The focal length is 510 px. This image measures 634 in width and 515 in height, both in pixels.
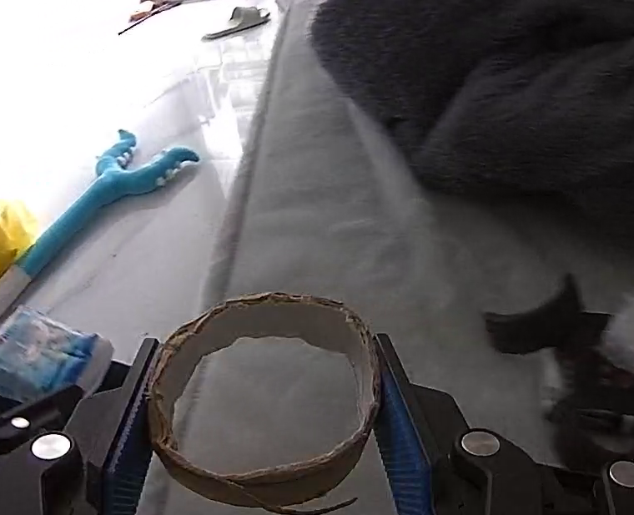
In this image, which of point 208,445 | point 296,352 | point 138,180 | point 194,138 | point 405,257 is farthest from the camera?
point 194,138

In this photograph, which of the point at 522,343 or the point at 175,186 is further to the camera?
the point at 175,186

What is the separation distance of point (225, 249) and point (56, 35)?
4.970ft

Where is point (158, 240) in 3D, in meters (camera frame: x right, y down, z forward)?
(-0.308, -0.030, 0.965)

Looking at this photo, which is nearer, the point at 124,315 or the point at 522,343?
the point at 522,343

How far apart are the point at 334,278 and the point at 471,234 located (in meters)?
0.09

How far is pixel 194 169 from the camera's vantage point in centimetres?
111.2

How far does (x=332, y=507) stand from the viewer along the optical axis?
0.19 metres

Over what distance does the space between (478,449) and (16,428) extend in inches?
7.73

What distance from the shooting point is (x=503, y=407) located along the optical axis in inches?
8.49

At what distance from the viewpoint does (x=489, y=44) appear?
10.73 inches

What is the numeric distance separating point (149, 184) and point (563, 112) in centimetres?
95.6

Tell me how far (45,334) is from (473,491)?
0.26 m

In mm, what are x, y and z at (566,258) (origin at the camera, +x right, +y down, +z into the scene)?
(149, 3, 282)

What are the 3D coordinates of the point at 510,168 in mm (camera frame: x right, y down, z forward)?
(105, -46, 260)

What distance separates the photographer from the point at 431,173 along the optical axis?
30.8 cm

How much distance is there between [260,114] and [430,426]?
38.9cm

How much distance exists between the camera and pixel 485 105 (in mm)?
261

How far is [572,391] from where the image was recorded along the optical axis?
205mm

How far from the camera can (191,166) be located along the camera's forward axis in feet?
3.67

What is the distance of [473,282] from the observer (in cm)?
26.5

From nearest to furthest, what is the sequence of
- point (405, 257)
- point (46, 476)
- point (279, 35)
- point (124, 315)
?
point (46, 476)
point (405, 257)
point (279, 35)
point (124, 315)
